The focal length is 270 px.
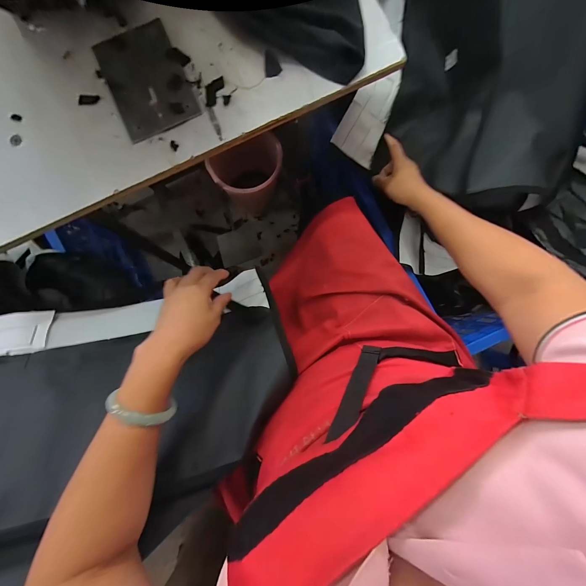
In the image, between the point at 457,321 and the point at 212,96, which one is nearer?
the point at 212,96

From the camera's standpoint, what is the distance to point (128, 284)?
0.526m

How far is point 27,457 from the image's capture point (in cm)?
33.2

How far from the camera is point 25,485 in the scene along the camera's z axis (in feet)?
1.050

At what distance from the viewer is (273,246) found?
105.0 centimetres

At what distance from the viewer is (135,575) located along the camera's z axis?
0.800ft

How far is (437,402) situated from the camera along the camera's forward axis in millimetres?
204

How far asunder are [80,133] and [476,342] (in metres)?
0.762

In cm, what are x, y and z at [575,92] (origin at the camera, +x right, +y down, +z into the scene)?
(49.6, -35.2, 46.7)

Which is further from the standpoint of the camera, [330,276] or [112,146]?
[330,276]

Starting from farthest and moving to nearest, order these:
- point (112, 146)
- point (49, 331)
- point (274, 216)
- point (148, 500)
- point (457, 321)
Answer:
point (274, 216) → point (457, 321) → point (49, 331) → point (112, 146) → point (148, 500)

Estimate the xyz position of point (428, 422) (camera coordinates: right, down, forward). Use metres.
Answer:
(0.099, 0.095, 0.196)

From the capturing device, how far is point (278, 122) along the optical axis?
1.080 feet

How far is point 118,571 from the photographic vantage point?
0.238 meters

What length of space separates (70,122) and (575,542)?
0.563 metres

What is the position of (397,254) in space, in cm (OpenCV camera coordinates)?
(22.3, -8.2, 56.8)

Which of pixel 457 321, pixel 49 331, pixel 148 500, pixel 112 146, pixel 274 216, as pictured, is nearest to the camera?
pixel 148 500

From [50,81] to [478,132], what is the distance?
0.627m

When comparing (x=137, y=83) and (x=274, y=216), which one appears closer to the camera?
(x=137, y=83)

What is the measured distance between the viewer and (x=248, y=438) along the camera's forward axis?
33.2 cm

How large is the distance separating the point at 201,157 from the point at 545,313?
43.7cm

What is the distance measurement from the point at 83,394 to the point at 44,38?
18.63 inches

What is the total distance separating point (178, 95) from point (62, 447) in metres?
0.477
